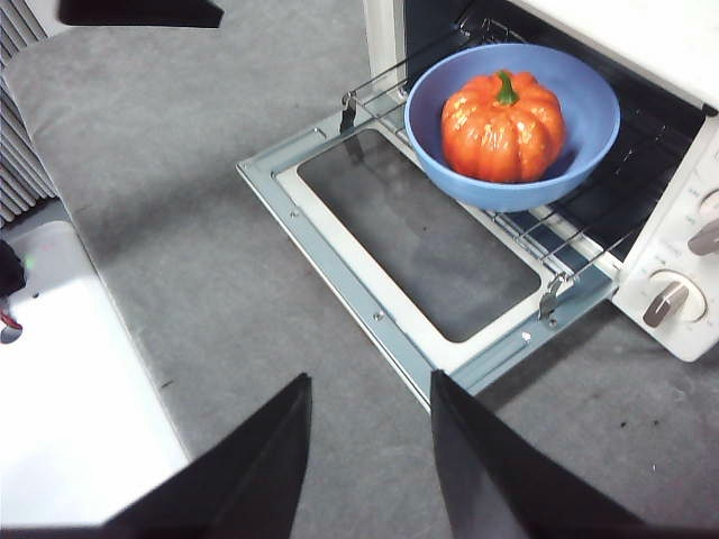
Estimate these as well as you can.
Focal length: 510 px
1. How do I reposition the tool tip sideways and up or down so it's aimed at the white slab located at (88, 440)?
20.7 cm left; 18.3 cm down
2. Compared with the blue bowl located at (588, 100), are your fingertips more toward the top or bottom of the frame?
bottom
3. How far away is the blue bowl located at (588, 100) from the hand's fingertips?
30.6 cm
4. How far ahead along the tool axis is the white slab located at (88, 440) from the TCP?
20.0 cm
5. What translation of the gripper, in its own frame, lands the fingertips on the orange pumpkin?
8.4 cm right; 4.1 cm up; 22.8 cm forward
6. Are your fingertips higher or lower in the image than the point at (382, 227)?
lower
